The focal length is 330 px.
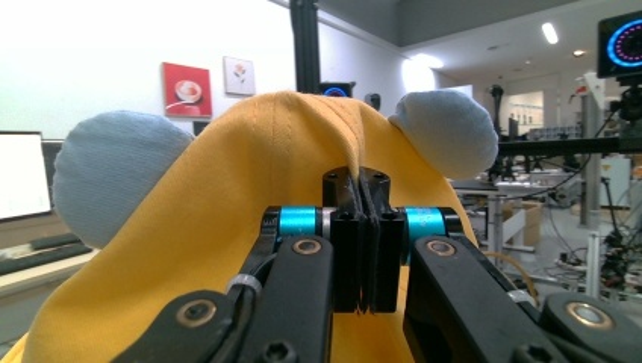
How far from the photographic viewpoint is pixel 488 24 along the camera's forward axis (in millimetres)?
5397

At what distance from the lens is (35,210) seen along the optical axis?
4.533ft

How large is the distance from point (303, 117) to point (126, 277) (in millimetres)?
87

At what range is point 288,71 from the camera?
4.28 metres

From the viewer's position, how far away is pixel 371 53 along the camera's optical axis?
220.75 inches

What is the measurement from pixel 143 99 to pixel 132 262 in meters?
3.37

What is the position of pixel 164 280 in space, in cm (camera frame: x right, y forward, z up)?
(-5.7, 11.8, -3.6)

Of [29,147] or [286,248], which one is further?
[29,147]

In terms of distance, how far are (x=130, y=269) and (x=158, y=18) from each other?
3.67 m

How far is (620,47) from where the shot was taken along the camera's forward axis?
70.2cm

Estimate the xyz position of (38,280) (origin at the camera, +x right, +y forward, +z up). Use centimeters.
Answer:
(-92.6, 106.8, -32.4)

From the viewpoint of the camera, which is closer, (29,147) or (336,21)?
(29,147)

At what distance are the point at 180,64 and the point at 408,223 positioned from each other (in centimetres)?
365.9

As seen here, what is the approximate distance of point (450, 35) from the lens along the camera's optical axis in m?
5.74

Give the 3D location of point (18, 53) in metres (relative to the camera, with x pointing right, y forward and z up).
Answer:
(-2.171, 2.348, 0.920)

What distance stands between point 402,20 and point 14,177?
6360 mm

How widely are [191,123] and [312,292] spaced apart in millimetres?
3591

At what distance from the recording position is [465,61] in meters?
6.34

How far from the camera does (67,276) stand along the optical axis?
3.716ft

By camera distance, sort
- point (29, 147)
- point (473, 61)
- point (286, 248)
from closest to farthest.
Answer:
1. point (286, 248)
2. point (29, 147)
3. point (473, 61)

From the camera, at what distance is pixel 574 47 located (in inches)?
206.51

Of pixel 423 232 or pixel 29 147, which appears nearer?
pixel 423 232

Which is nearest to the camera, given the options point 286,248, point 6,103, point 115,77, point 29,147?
point 286,248
